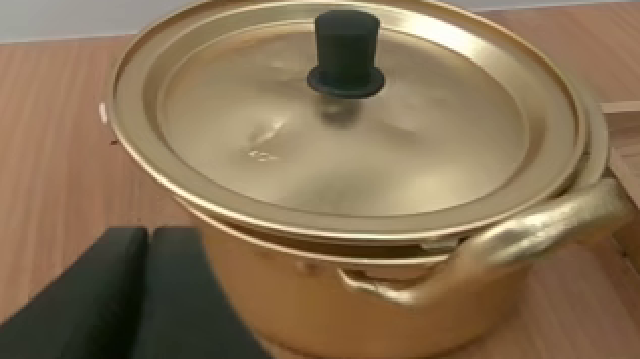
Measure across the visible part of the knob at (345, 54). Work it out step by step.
True size ~ 3.1 cm
Endpoints: (345, 11), (345, 99)
Apparent size = 99 - 11 = 88 px
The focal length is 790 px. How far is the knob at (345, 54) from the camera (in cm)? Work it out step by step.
Depth = focal length * true size / apparent size = 790 * 3.1 / 88 = 27.8 cm
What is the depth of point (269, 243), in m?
0.23
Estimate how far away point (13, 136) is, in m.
0.40
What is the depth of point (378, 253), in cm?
22.1
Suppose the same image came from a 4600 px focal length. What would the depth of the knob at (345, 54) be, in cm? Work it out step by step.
Depth = focal length * true size / apparent size = 4600 * 3.1 / 88 = 162.0 cm
